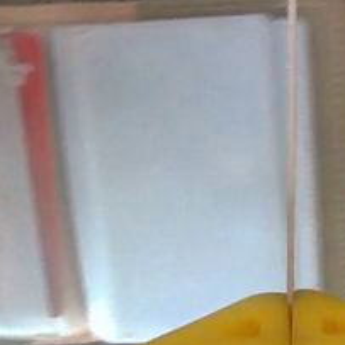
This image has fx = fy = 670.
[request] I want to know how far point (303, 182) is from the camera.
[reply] Depth: 18.4 centimetres.
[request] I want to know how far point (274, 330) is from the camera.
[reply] Depth: 8.1 centimetres.
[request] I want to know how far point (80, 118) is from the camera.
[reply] Depth: 19.3 centimetres.
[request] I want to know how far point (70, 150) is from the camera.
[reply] Depth: 19.7 centimetres.
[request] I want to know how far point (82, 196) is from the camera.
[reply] Depth: 20.1 centimetres.
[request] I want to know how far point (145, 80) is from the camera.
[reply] Depth: 18.3 centimetres.
